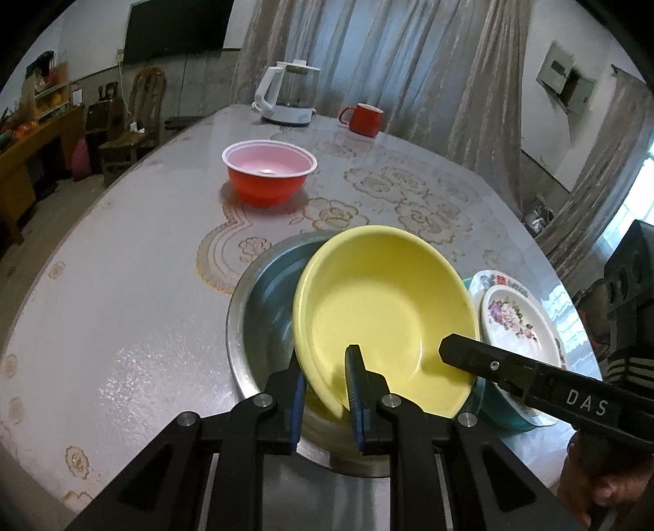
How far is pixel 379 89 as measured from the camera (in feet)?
4.43

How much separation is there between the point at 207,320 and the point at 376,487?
0.18 metres

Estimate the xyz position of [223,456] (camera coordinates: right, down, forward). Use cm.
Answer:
(-2.7, 4.6, 5.1)

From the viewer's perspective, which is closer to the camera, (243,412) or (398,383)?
(243,412)

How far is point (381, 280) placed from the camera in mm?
165

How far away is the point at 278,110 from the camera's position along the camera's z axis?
0.49m

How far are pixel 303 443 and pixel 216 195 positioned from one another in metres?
0.29

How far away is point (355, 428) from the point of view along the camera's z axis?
0.07 meters

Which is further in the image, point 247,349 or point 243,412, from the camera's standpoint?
point 247,349

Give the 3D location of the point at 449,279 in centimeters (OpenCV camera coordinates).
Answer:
(8.1, -0.4, 15.0)

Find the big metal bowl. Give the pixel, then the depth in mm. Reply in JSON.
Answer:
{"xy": [261, 302], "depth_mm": 158}

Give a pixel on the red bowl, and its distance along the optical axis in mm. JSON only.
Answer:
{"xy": [268, 175], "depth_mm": 237}

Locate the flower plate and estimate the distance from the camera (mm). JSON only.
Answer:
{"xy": [519, 322], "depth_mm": 251}

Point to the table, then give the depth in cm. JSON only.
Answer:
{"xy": [122, 310], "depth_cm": 15.9}

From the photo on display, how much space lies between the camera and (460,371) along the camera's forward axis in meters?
0.13

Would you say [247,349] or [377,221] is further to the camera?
[377,221]

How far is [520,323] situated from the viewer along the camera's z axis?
251 millimetres

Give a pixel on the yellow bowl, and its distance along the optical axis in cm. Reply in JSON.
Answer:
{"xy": [384, 310], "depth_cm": 16.2}

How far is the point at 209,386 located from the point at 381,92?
6.399 feet

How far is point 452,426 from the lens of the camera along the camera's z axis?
2.56 inches

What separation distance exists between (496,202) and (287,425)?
2.786 ft

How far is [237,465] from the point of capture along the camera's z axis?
49 mm
